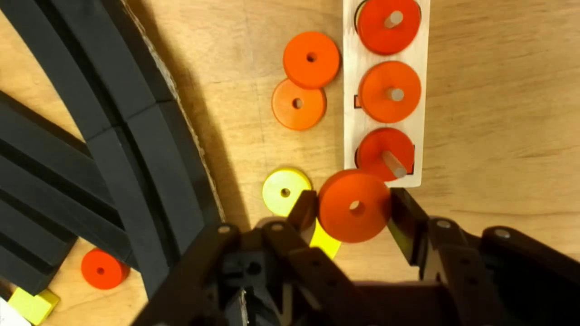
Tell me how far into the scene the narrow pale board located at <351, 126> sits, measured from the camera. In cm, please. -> 23 cm
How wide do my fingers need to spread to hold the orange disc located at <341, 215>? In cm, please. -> 3 cm
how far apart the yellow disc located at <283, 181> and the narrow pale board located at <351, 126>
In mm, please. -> 63 mm
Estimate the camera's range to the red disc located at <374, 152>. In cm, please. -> 22 cm
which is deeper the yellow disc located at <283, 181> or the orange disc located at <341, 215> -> the yellow disc
